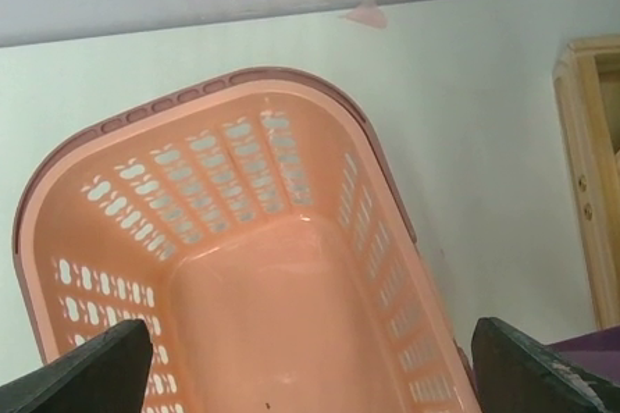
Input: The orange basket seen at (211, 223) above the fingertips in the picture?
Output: yes
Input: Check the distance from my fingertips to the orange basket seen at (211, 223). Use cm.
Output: 30.6 centimetres
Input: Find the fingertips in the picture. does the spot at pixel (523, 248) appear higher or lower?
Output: higher
